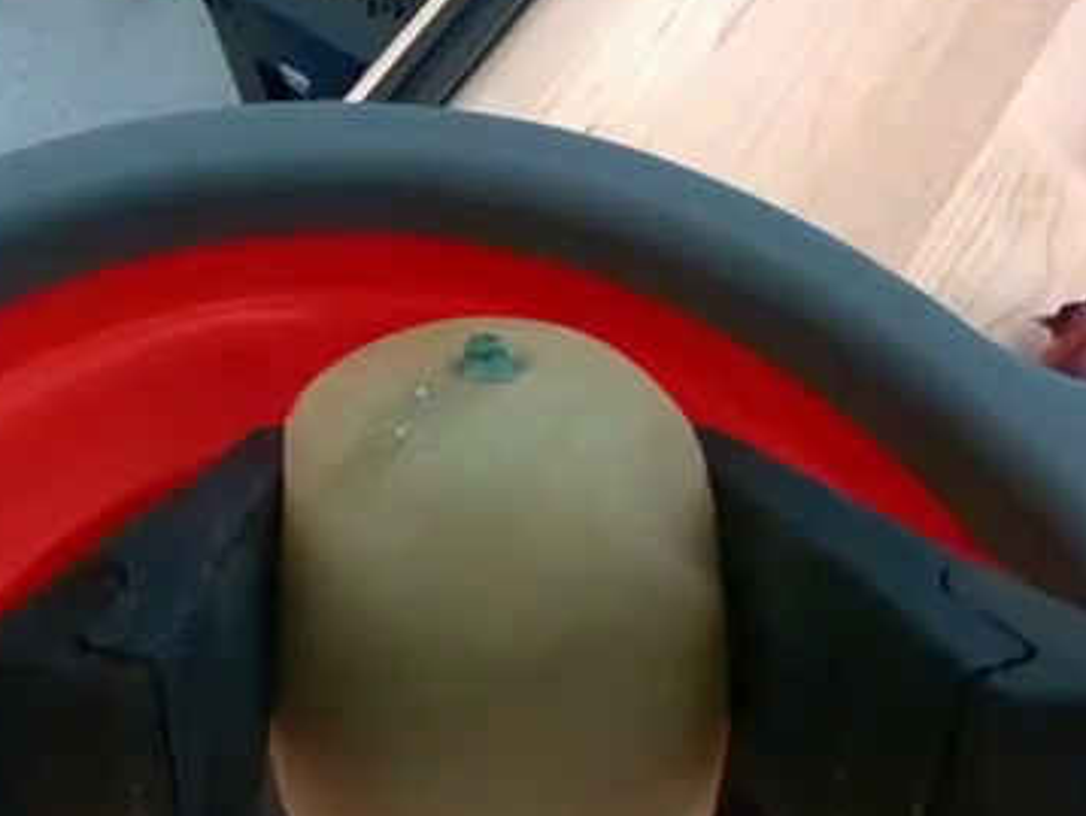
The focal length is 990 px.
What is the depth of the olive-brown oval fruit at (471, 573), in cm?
9.1
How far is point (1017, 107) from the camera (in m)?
0.345
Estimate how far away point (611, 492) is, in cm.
8.6
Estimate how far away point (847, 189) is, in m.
0.337
